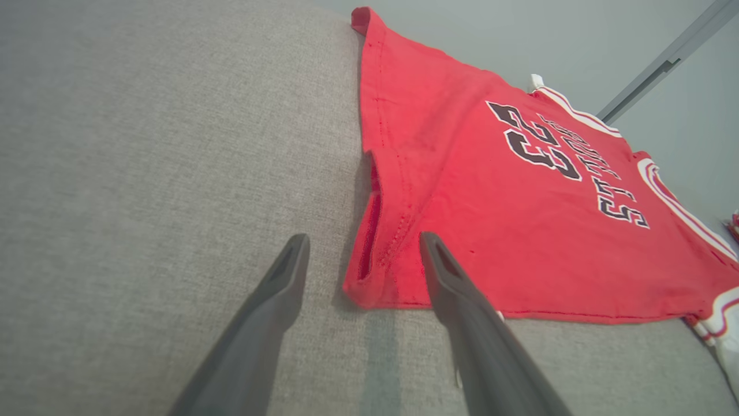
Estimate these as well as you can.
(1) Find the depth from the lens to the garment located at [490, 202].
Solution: 17.4 cm
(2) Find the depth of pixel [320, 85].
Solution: 19.3 cm
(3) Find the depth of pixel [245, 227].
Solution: 11.6 cm
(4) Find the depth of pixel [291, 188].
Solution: 13.4 cm
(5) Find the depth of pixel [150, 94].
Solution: 13.8 cm
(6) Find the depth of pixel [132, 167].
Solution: 11.3 cm
